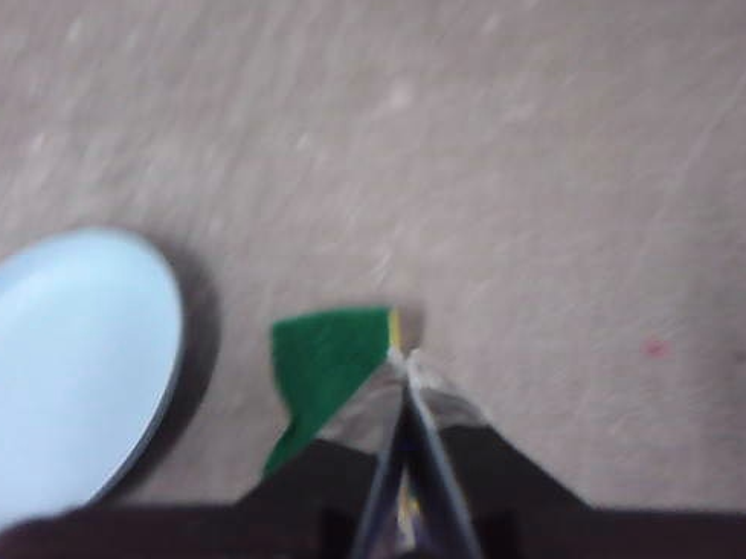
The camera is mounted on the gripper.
the whole plate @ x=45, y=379 L/R of the fingertips: left
the whole plate vertical displacement from end effector boresight, wrist camera: 164mm down
fingertip-to-sponge lateral offset: 41mm to the left
jaw tips to the whole plate forward along the approach axis: 255mm
